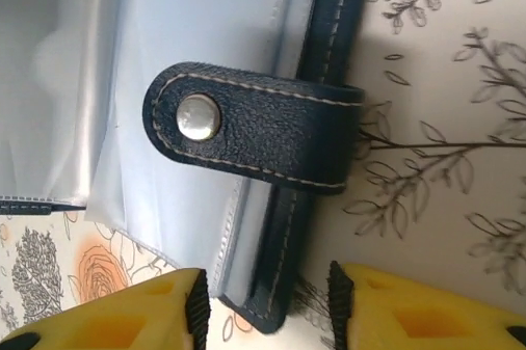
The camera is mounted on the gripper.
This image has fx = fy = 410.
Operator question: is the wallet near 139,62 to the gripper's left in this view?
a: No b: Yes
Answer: b
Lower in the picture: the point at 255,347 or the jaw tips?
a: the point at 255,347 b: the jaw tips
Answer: a
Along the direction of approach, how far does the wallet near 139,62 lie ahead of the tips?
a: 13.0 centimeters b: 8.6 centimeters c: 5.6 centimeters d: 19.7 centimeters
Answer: c
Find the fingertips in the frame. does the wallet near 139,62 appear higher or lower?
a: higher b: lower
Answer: a
